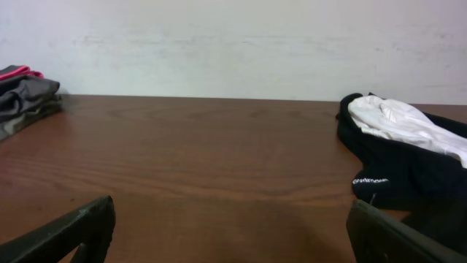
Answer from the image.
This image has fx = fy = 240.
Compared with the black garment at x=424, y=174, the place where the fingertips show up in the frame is lower.
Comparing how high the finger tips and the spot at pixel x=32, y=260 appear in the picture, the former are higher.
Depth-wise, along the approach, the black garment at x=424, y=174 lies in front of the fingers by 192mm.
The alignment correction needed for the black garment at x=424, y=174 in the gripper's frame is 258mm to the right and 114mm down.
